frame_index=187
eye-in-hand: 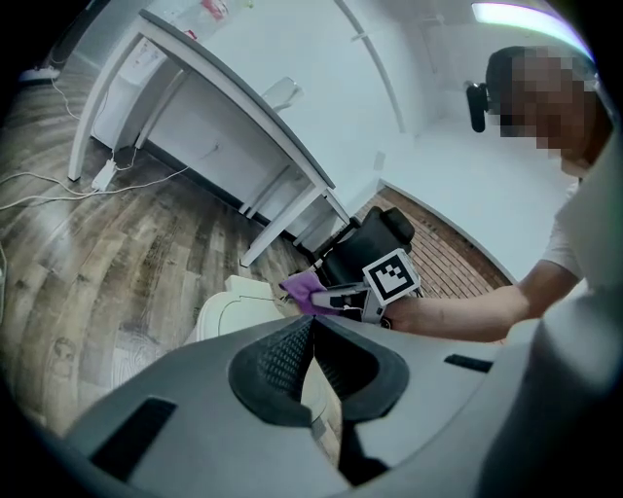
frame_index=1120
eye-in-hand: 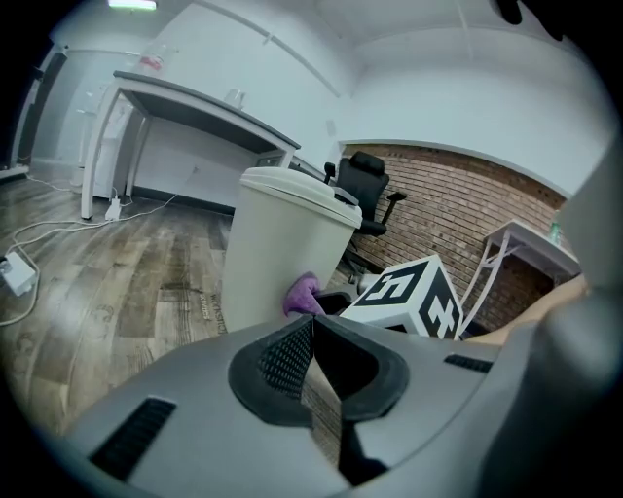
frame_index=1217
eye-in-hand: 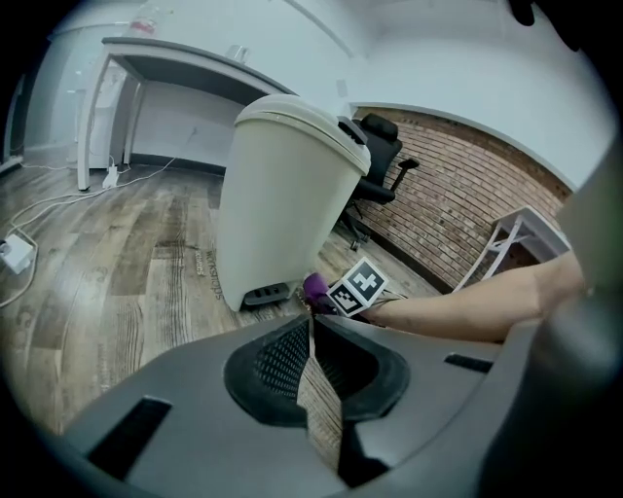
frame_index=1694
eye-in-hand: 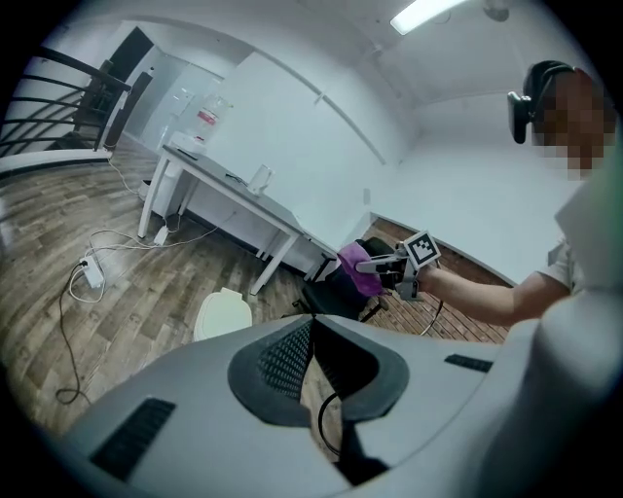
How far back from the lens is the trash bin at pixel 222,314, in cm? around 49.8 cm
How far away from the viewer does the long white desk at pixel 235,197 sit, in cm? around 90.2 cm
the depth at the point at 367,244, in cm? around 137.8 cm
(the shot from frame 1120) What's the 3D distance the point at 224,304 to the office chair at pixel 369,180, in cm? around 145.7 cm
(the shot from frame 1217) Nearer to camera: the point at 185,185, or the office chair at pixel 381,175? the point at 185,185
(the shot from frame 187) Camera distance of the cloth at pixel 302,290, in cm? around 29.0 cm
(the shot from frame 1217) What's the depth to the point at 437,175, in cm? around 97.5 cm
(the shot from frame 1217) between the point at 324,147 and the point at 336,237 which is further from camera the point at 336,237
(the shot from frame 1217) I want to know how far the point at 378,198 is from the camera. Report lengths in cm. around 87.1 cm
